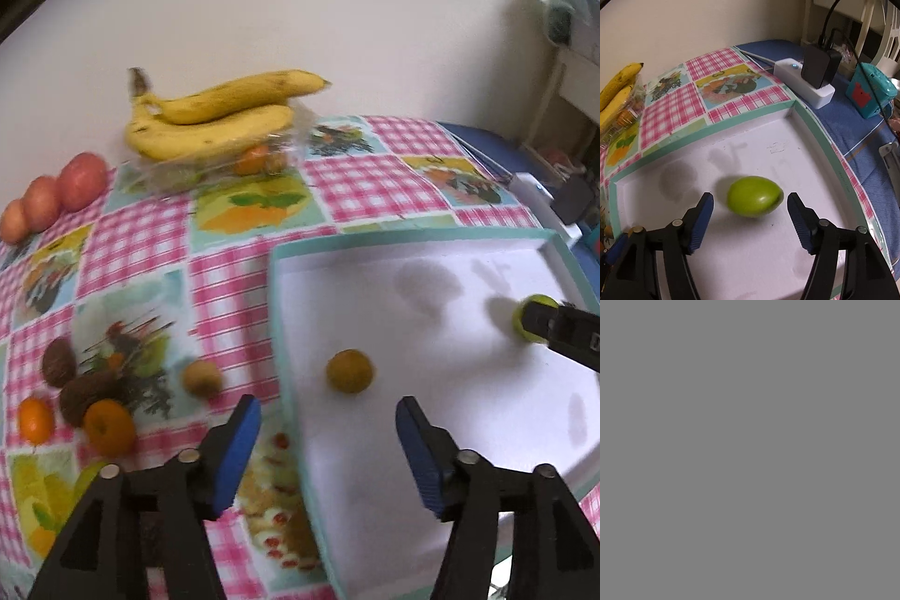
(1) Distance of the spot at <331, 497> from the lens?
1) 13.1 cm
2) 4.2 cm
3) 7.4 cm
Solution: 1
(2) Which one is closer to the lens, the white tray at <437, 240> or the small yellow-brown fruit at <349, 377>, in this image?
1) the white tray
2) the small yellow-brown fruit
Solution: 2
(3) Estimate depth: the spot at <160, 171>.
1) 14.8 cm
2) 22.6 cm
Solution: 2
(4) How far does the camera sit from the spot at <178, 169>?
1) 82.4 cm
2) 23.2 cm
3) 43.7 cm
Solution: 2
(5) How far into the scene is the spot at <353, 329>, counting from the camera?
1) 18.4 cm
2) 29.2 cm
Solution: 1
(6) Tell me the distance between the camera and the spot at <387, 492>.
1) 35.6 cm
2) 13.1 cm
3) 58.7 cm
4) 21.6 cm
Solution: 2
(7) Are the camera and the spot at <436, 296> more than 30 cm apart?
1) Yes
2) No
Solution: 2
